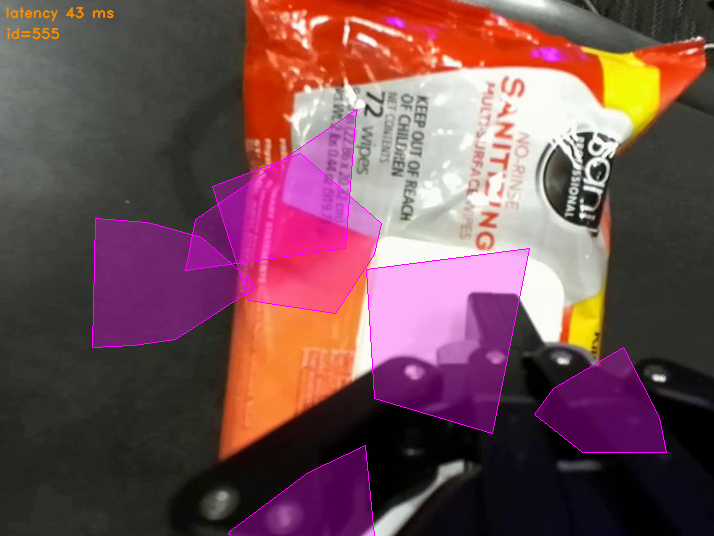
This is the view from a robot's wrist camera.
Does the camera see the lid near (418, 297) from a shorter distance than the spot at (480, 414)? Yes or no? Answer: no
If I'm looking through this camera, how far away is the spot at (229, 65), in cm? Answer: about 21.0 cm
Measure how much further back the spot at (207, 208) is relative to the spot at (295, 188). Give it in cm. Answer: about 3.6 cm
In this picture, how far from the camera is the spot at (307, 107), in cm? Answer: about 17.9 cm
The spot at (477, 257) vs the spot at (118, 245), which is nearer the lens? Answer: the spot at (477, 257)
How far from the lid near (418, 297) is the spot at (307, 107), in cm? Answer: about 6.9 cm
